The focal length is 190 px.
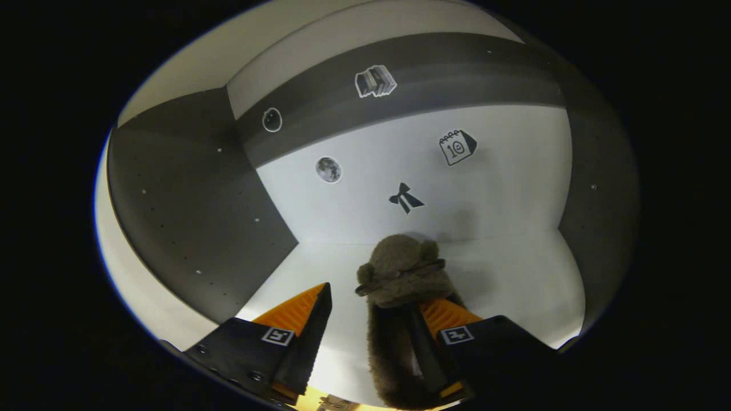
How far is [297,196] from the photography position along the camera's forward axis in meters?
0.293

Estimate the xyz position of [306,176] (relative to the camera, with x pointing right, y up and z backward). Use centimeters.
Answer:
(-9.0, 5.7, -26.0)

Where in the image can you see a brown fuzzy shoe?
(400,274)

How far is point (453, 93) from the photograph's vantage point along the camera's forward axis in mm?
135

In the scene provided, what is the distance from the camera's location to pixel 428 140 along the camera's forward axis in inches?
6.97

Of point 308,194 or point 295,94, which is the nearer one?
point 295,94

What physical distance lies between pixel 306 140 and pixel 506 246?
1.079 ft

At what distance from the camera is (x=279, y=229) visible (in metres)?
0.338

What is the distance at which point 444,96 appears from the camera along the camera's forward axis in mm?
141

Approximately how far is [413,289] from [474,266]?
13.9 centimetres

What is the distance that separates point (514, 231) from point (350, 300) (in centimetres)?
25.2

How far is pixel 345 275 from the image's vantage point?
0.829 feet

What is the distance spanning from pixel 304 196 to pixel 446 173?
21.7 centimetres

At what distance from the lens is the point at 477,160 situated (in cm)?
16.9

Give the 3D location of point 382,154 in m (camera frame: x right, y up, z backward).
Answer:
(0.020, 0.073, -0.205)

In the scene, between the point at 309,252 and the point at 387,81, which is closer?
the point at 387,81

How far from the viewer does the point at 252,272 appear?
26.0 centimetres

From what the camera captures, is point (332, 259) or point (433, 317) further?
point (332, 259)
